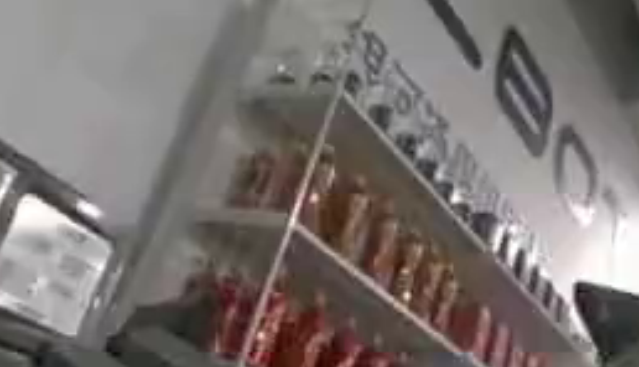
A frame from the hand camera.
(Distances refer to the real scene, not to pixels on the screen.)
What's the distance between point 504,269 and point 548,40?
Around 153.7 centimeters, point to point.
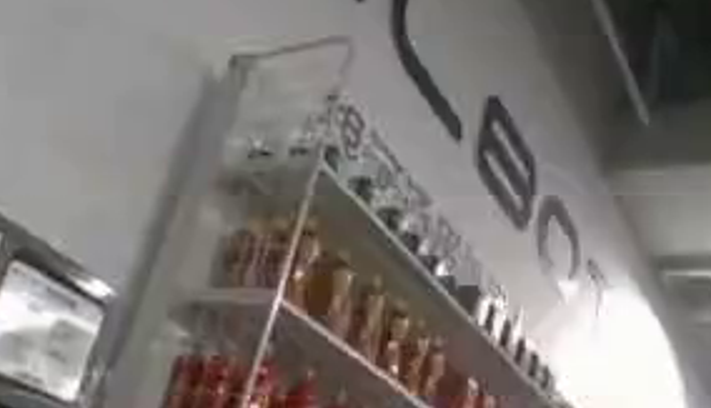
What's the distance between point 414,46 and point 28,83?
Around 158.0 centimeters, point to point.
